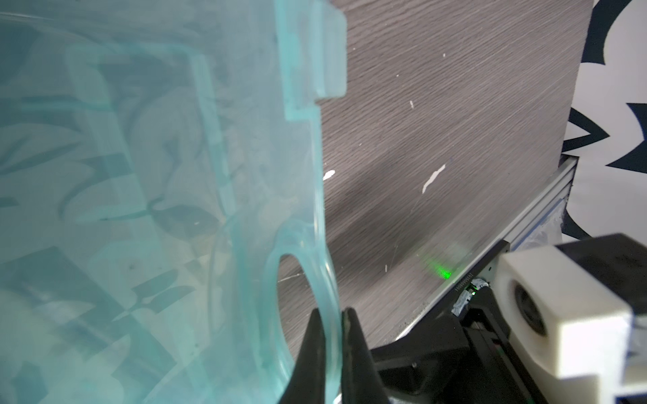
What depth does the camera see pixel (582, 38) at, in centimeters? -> That's 28.1 centimeters.
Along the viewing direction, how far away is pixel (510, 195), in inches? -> It's 12.3 inches away.
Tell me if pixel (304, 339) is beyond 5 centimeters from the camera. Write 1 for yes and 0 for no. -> 1
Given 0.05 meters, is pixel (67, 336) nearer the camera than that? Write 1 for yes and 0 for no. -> 0
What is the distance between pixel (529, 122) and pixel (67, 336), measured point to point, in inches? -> About 17.0 inches apart.
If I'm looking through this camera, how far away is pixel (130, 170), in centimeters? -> Around 9.6 centimeters.
